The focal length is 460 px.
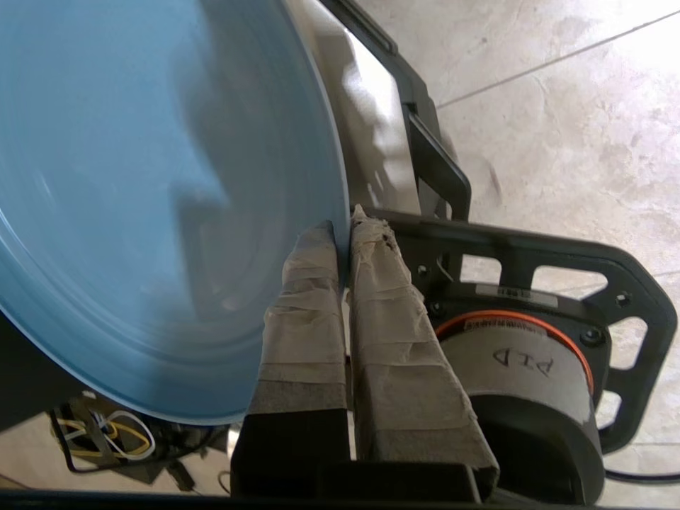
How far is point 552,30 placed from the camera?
1.875 feet

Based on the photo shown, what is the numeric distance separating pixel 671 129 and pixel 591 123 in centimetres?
8.6

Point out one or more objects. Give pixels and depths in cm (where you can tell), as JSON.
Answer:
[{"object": "plate", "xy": [98, 199]}, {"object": "tiled floor", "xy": [593, 113], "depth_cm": 60.1}]

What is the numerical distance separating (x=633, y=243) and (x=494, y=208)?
190mm

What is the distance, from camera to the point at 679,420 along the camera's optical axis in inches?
30.69

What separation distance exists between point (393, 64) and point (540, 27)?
0.274m

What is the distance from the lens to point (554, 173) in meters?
0.650

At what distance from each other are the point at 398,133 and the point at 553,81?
0.283m

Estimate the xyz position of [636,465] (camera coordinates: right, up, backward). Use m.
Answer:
(0.531, -0.380, -0.853)

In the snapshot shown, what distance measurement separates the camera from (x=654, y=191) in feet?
2.041

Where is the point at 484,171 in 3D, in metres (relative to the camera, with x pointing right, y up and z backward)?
(0.208, 0.122, -0.679)

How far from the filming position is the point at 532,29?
577mm

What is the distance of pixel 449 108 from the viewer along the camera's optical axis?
0.651 metres

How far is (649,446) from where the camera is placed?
0.825 metres

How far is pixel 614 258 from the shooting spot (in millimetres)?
246
